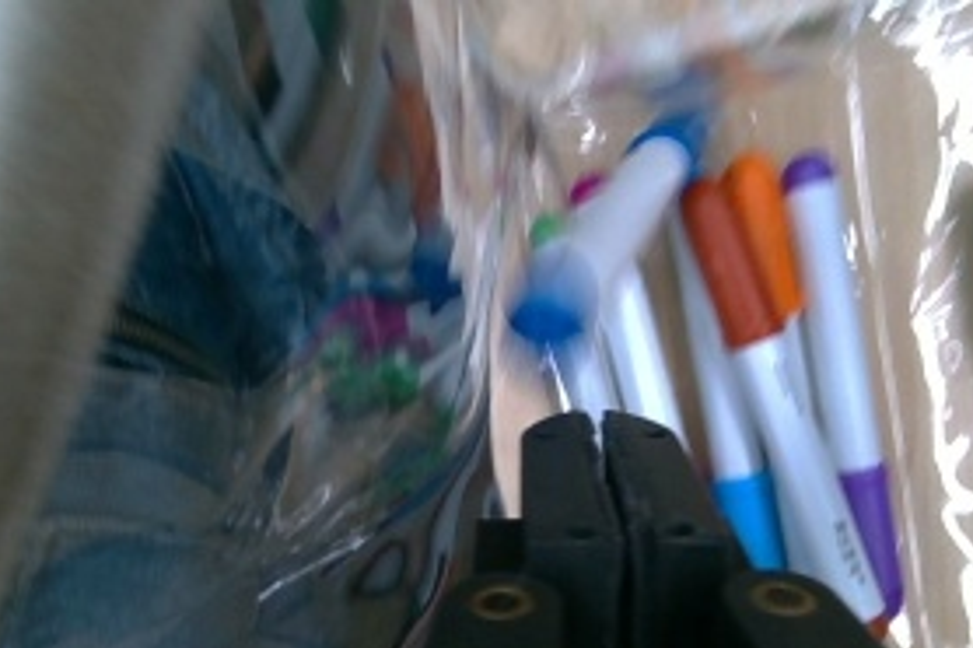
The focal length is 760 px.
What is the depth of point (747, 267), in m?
0.213
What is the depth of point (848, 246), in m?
0.220
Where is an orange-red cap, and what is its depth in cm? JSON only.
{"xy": [733, 278], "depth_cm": 21.4}
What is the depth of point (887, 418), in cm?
22.4
